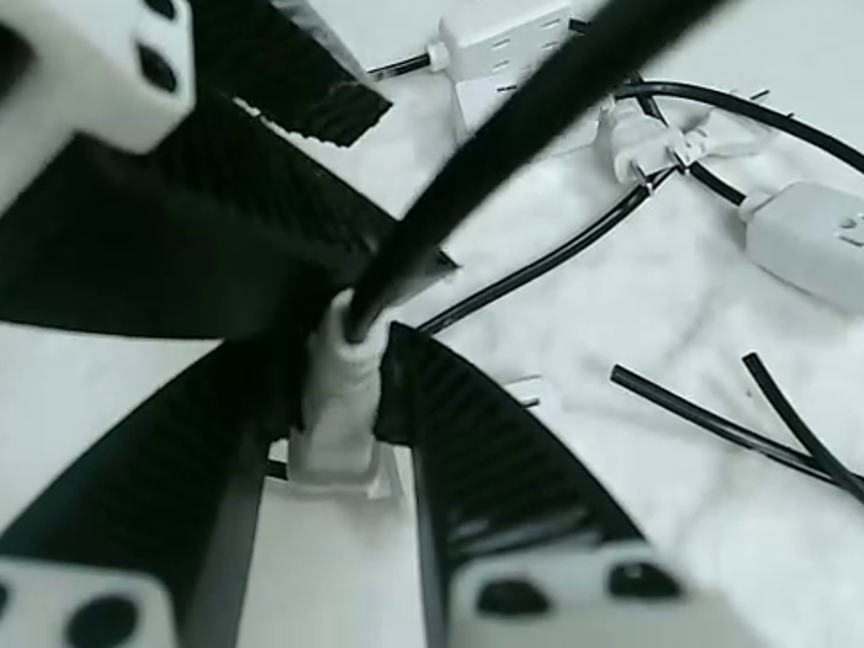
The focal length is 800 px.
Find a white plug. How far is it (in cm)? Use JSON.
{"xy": [852, 251], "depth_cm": 23.3}
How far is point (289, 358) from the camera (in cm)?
12.3
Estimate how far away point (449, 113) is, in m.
0.31
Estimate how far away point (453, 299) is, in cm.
26.2
